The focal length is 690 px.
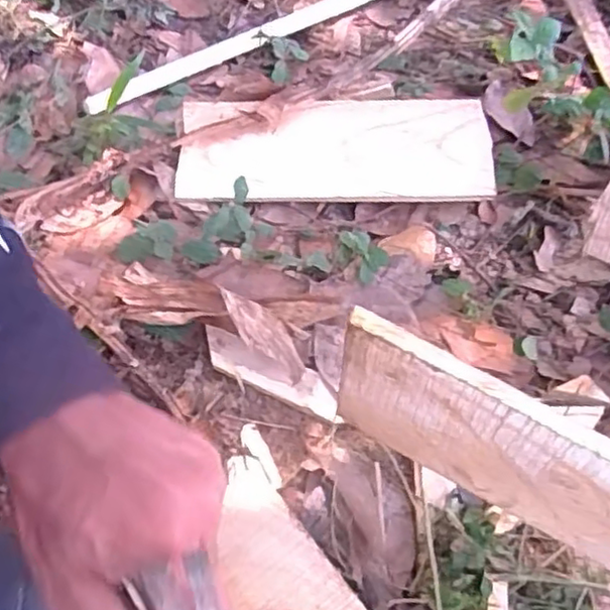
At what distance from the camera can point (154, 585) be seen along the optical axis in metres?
0.239

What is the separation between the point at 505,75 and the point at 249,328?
17.37 inches

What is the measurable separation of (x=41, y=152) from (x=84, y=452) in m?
0.488

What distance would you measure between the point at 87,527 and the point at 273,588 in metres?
0.242

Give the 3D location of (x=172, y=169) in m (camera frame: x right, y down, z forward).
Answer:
(-0.130, -0.133, 0.676)

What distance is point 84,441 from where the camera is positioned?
0.920 feet

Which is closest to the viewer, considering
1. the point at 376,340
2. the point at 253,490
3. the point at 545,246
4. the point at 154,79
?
the point at 376,340

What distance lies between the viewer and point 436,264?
62.9cm

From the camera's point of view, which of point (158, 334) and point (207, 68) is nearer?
point (158, 334)

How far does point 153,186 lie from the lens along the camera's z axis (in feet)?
2.175

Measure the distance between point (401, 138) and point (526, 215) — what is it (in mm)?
145

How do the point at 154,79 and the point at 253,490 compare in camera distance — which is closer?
the point at 253,490

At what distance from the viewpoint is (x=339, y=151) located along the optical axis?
0.671 metres

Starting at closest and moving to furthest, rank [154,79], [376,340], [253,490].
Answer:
[376,340]
[253,490]
[154,79]

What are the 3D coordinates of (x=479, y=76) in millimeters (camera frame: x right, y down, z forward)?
(193, -253, 753)

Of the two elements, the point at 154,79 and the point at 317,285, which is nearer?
the point at 317,285

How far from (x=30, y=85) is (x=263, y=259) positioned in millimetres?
332

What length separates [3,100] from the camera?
2.325 ft

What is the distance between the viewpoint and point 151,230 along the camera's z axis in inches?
24.64

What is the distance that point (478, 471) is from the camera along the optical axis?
1.399 feet

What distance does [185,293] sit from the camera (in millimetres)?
573

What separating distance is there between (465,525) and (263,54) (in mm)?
529

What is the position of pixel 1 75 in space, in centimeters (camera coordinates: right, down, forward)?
(-31.9, -24.1, 72.1)
